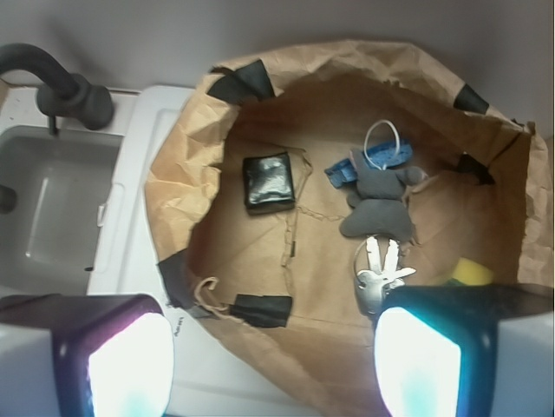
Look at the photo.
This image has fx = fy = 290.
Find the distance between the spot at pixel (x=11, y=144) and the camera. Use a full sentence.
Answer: The distance between the camera and the spot at pixel (x=11, y=144) comes out to 305 mm.
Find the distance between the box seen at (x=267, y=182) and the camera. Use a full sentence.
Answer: The distance between the camera and the box seen at (x=267, y=182) comes out to 238 mm.
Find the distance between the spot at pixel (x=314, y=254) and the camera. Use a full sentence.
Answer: The distance between the camera and the spot at pixel (x=314, y=254) comes out to 254 mm.
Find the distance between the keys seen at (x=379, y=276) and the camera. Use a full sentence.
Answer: The distance between the camera and the keys seen at (x=379, y=276) comes out to 245 mm.
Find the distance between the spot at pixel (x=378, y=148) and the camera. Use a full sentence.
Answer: The distance between the camera and the spot at pixel (x=378, y=148) comes out to 242 mm.
